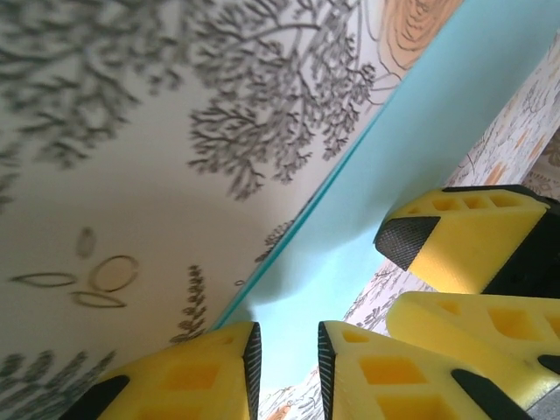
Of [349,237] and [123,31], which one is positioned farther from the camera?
[349,237]

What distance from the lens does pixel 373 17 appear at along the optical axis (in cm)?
6.8

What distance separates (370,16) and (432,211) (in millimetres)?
95

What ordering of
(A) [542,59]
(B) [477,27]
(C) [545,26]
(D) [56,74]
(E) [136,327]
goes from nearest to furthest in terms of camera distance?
(D) [56,74]
(E) [136,327]
(B) [477,27]
(C) [545,26]
(A) [542,59]

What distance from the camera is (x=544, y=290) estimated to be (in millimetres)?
148

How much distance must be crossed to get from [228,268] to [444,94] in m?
0.094

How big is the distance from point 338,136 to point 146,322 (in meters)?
0.058

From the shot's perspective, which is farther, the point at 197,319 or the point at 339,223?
the point at 339,223

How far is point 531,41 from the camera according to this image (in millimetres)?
161

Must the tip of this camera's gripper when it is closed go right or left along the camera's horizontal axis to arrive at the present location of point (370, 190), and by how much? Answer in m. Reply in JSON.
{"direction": "right", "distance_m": 0.027}

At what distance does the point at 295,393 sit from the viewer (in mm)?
181

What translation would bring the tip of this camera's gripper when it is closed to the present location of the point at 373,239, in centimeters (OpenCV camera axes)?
(3.6, -2.2, 4.8)

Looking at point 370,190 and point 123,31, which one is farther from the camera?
point 370,190

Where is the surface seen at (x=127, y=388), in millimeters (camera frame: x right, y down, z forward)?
(-28, 32, 60)

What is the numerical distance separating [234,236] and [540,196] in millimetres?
148

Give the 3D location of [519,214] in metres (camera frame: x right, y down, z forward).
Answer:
(0.093, 0.002, 0.133)

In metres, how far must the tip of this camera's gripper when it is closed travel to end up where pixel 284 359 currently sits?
0.052

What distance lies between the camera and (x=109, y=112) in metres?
0.041

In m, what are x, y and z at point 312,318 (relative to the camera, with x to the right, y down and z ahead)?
(0.012, 0.044, 0.138)

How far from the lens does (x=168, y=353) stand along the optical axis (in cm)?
7.3

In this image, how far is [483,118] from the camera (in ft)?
0.564

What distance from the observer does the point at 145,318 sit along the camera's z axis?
6.5 cm

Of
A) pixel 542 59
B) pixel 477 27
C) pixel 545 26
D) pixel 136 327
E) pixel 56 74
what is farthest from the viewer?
pixel 542 59

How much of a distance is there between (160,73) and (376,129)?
0.065 meters

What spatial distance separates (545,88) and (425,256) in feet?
0.695

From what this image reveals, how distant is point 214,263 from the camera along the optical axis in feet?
0.235

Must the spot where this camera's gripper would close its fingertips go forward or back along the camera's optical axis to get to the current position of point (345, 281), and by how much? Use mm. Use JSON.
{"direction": "forward", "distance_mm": 49}
